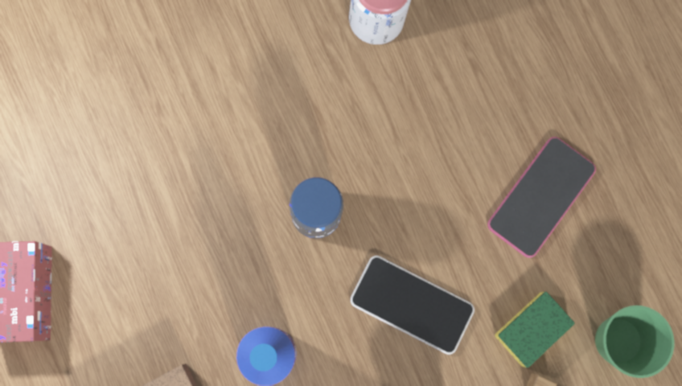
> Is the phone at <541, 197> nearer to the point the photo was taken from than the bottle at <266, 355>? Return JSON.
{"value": false}
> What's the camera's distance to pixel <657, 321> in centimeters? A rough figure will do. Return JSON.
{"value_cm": 112}
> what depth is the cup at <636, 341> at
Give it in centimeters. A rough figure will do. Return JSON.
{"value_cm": 118}
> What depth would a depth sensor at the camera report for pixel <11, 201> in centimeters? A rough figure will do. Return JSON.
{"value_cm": 118}
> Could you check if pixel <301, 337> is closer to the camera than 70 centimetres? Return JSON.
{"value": false}
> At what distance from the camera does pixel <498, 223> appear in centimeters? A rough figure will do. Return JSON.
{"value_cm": 119}
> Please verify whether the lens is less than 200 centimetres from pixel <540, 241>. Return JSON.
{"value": true}
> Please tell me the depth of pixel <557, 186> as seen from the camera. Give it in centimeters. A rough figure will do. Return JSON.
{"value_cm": 120}
